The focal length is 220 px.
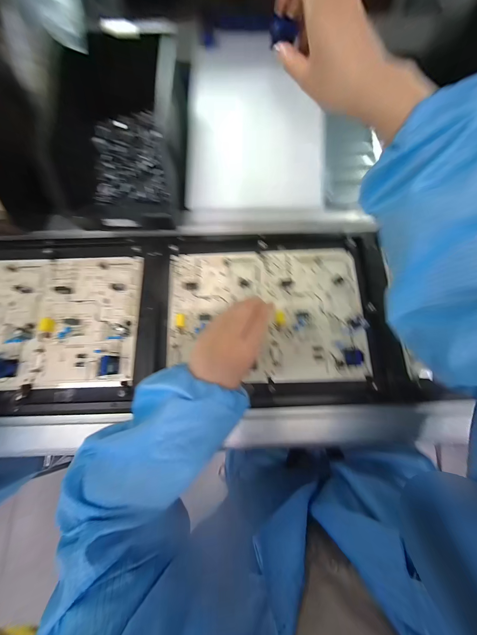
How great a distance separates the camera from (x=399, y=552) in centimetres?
15.5

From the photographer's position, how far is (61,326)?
315mm

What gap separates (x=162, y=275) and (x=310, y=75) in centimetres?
29.0

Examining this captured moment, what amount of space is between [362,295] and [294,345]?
0.435 feet

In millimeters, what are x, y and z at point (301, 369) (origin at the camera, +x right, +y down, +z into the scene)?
(91, 74, 310)

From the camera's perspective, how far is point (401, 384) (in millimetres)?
299

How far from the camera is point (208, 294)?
336mm

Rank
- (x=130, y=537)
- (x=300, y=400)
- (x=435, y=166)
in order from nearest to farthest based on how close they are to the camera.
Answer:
1. (x=435, y=166)
2. (x=130, y=537)
3. (x=300, y=400)

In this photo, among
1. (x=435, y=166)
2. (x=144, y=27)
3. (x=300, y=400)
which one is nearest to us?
(x=435, y=166)

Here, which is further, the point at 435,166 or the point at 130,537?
the point at 130,537

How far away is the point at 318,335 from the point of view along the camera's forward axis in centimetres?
31.9

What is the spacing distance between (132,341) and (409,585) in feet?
1.152

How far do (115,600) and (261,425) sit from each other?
301 millimetres

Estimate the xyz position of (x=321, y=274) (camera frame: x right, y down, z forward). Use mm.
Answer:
(131, -68, 343)

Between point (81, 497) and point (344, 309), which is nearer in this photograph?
point (81, 497)

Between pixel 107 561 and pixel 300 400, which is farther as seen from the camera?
pixel 300 400

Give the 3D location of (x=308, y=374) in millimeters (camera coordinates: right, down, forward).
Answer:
(99, 81, 308)

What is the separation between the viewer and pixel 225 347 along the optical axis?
204mm

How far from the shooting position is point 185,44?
0.338m

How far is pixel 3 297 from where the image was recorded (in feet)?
1.105

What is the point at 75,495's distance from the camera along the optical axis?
0.240 m

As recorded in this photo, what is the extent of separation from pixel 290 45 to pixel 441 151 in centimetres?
19.4

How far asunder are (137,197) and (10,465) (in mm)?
573
